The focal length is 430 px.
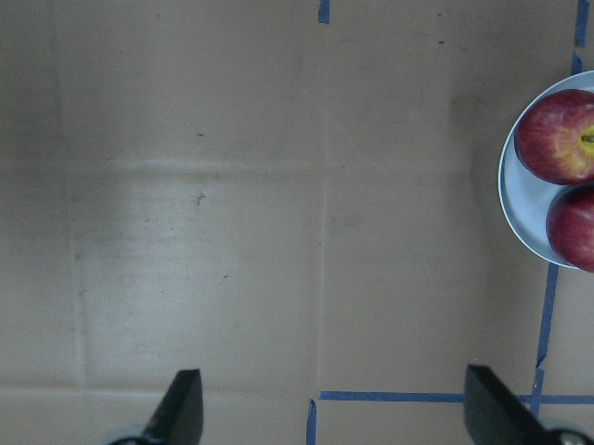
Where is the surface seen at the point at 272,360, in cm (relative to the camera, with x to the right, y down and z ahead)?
(-3.1, 14.6, 44.6)

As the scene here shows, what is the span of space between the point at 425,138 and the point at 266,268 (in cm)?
20.0

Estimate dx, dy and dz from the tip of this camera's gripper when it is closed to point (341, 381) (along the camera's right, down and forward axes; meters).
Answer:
(0.029, 0.110, 0.290)

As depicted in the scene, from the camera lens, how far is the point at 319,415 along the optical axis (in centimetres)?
45.6

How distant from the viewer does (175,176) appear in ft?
1.362

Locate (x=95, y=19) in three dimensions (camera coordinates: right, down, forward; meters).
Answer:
(-0.190, -0.183, 0.392)

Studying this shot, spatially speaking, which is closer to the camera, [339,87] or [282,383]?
[339,87]

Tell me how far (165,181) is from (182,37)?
0.134 m

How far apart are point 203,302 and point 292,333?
3.79 inches

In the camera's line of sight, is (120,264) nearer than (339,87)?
No

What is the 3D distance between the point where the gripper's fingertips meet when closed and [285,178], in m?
0.276

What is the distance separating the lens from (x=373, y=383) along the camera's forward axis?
1.477 feet

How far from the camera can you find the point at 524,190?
0.411m

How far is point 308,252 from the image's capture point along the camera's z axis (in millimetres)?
427

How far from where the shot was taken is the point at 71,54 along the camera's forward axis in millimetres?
397

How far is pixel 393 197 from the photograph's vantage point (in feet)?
1.372

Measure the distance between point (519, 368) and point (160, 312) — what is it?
0.377 meters

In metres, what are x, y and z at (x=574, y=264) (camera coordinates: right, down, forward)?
(0.247, 0.041, 0.387)

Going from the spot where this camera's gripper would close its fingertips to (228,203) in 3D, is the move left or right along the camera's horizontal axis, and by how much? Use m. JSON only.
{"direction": "left", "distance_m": 0.083}

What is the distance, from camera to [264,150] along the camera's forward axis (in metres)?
0.411

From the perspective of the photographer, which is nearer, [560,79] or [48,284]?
[560,79]

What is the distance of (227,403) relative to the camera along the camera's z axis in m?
0.455

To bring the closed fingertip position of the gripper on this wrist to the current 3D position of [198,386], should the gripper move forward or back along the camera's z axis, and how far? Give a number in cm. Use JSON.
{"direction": "back", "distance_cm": 1.9}

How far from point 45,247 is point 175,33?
245 millimetres

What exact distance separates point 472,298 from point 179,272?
0.975 feet
